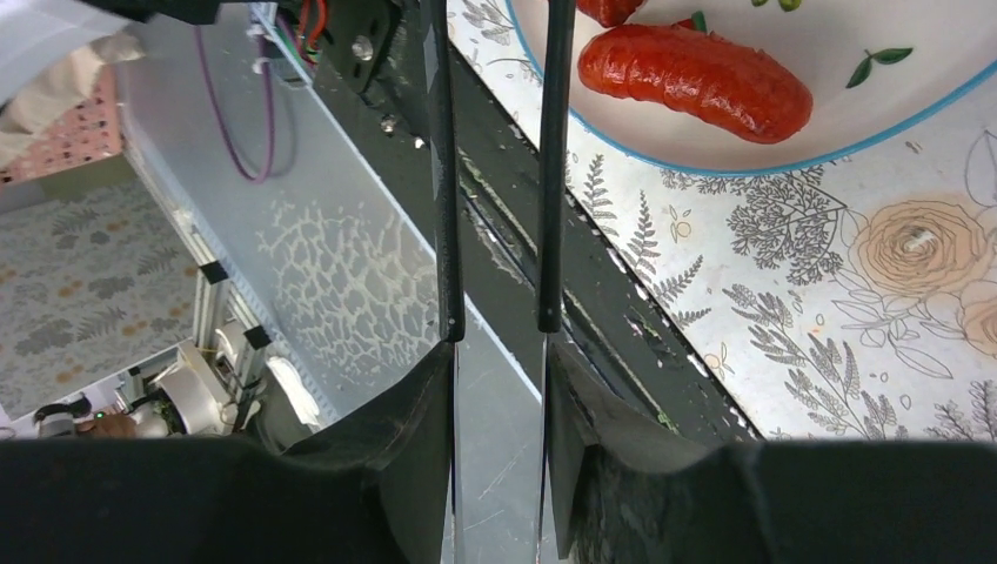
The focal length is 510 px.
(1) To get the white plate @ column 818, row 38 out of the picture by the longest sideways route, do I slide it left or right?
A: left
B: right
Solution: A
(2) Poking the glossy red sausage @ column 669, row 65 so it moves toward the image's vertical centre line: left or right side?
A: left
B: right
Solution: B
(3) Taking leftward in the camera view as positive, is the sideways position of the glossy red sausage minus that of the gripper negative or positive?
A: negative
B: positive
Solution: A
